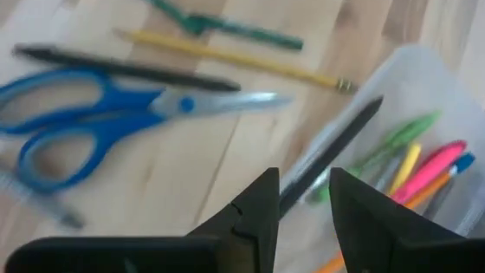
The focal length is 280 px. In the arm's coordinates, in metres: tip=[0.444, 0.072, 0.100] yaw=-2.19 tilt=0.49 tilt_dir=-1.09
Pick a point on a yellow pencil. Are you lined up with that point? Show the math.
Yellow pencil: at (234, 58)
Where the gripper would land: (257, 165)
Offset right in the image ≈ -0.019 m
Offset up in the image ≈ 0.082 m
Image right, in the arm's axes = (cos(yaw), sin(yaw)) = (cos(-2.19), sin(-2.19)) = (-0.580, -0.814)
Image up, in the arm's axes = (-sin(yaw), cos(yaw)) = (0.814, -0.580)
Move = offset right · image right + offset up · image up = -0.019 · (-0.580, -0.814) + 0.082 · (0.814, -0.580) = (0.078, -0.032) m
Goal = tip + move = (0.444, 0.072) + (0.078, -0.032) = (0.522, 0.040) m
Distance to move = √(0.078² + (-0.032)²) = 0.084 m
Lined up (within 0.02 m)? 0.084 ≥ 0.02, so no
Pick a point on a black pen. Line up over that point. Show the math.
Black pen: at (130, 67)
Where the gripper would land: (257, 165)
Offset right in the image ≈ -0.092 m
Offset up in the image ≈ 0.068 m
Image right, in the arm's axes = (cos(yaw), sin(yaw)) = (cos(-2.19), sin(-2.19)) = (-0.580, -0.814)
Image up, in the arm's axes = (-sin(yaw), cos(yaw)) = (0.814, -0.580)
Move = offset right · image right + offset up · image up = -0.092 · (-0.580, -0.814) + 0.068 · (0.814, -0.580) = (0.109, 0.035) m
Goal = tip + move = (0.444, 0.072) + (0.109, 0.035) = (0.553, 0.107) m
Distance to move = √(0.109² + 0.035²) = 0.114 m
Already lined up (within 0.02 m)? 0.114 ≥ 0.02, so no
